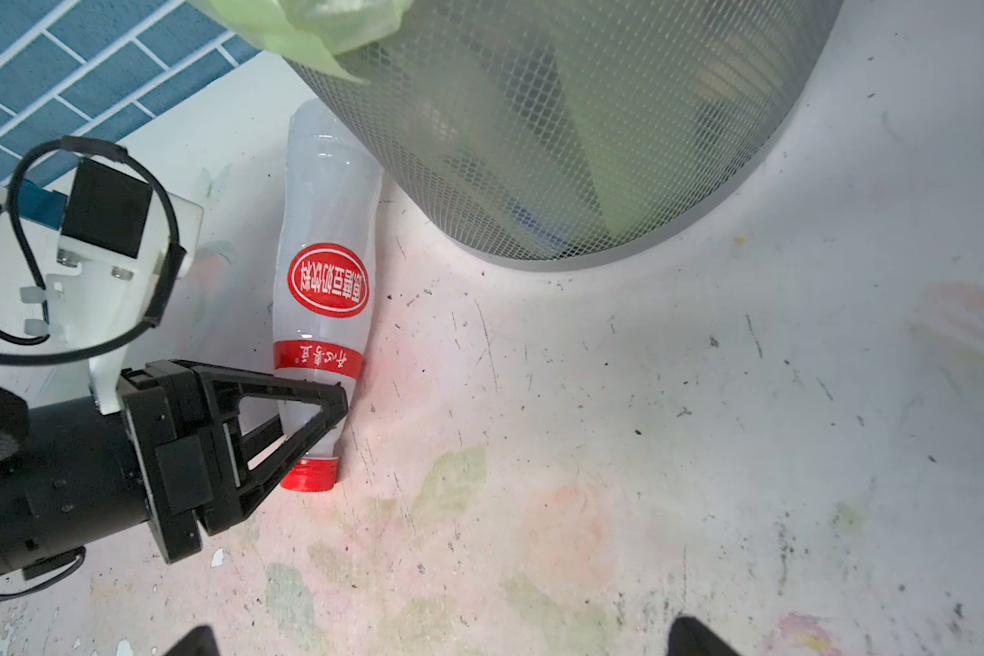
alignment move for the milky bottle near [325, 238] (cm)? A rough figure will do. Tell me briefly.
=> About 6 cm to the left and 4 cm up.
From the wrist camera, does the white bottle near [325, 287] show up left or right of the gripper? Tell me briefly.
=> Hmm, left.
How much further along its pointing direction must the tool tip go to reach the level of the white bottle near [325, 287] (cm)? A rough figure will do. Tell me briefly.
=> Something like 18 cm.
Work out how far left or right the red cap near [311, 474] is from the claw. Report lengths in cm. A rough figure will do. Tell me briefly.
=> Looks like 7 cm to the left.
